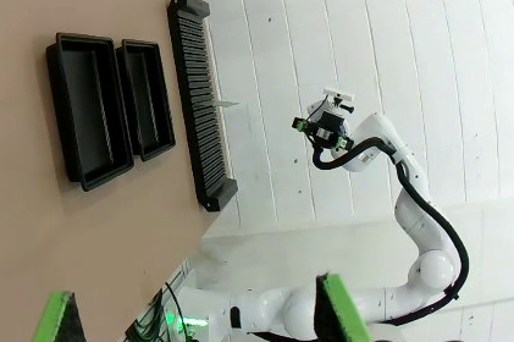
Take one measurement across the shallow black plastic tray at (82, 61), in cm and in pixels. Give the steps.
True size: about 19.1 cm
Opposite edges: (76, 34), (102, 182)
Size in the image = sqrt((102 - 76)^2 + (182 - 34)^2) = 150 px
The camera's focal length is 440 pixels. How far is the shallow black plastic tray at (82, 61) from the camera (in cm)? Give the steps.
Distance = focal length * true size / size in the image = 440 * 19.1 / 150 = 56.0 cm
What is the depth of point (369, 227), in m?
1.988
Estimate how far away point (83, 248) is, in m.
0.535
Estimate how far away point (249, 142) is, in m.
2.157
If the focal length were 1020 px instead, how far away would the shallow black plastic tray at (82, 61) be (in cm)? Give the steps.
Distance = focal length * true size / size in the image = 1020 * 19.1 / 150 = 129.9 cm
